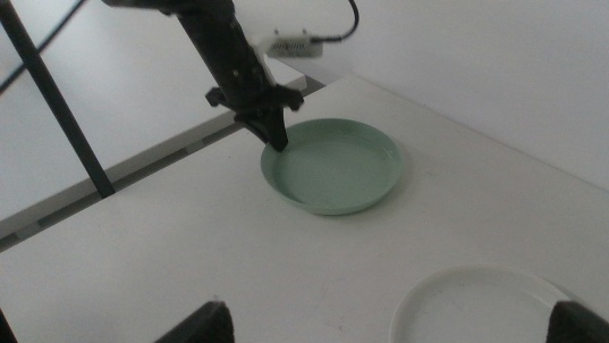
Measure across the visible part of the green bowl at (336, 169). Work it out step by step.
Actual size: about 18.5 cm
Edge pixels: (261, 166), (402, 166)
Apparent size = 402 - 261 = 141 px
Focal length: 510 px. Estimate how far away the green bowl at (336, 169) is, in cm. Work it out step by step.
Depth = focal length * actual size / apparent size = 510 * 18.5 / 141 = 66.9 cm
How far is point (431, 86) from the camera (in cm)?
76.2
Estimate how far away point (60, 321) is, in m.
0.53
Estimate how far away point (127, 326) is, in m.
0.52
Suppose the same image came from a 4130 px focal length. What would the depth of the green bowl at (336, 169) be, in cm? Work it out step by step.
Depth = focal length * actual size / apparent size = 4130 * 18.5 / 141 = 541.9 cm
